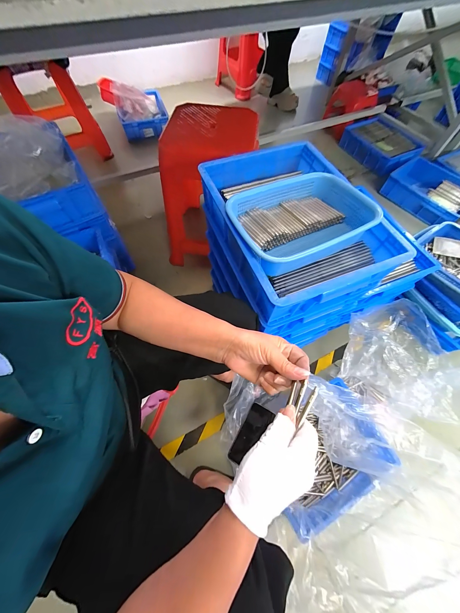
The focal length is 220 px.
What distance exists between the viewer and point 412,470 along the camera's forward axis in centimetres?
46.1

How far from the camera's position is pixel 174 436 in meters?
0.696

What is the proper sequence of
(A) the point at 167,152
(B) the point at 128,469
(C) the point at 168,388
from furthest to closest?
(A) the point at 167,152
(C) the point at 168,388
(B) the point at 128,469

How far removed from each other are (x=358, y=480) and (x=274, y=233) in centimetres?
69.3

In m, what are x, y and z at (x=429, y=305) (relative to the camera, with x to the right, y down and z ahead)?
(0.698, -0.004, 0.764)

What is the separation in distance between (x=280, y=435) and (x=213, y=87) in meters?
2.458

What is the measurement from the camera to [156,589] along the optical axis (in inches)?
8.85

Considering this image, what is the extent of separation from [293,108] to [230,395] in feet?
6.927

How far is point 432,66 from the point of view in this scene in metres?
1.646

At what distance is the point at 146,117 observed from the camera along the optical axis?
1.287 meters

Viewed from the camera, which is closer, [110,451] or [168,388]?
[110,451]

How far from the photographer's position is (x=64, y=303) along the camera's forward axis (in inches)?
8.17

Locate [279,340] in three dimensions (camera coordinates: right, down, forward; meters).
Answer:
(0.075, 0.051, 0.329)

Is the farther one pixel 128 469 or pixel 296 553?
pixel 296 553

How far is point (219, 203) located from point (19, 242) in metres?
0.355

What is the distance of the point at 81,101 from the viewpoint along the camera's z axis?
1.012 meters

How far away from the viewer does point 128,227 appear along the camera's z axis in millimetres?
1050

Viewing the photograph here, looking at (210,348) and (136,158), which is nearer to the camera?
(210,348)

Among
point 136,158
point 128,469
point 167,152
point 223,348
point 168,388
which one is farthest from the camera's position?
point 136,158

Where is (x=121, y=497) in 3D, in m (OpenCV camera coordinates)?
(-0.172, 0.302, 0.347)

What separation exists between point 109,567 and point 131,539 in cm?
3.3

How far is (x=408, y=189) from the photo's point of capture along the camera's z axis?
3.827 feet

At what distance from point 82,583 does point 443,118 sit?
2906 mm
